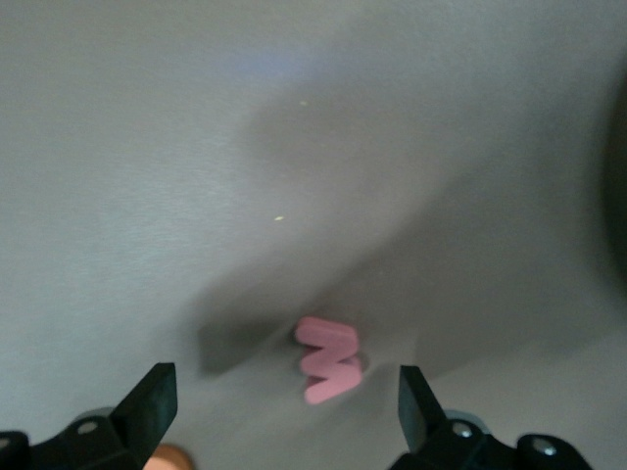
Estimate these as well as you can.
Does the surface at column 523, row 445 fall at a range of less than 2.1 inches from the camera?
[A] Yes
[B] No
[B]
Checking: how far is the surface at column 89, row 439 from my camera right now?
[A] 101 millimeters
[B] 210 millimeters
[A]
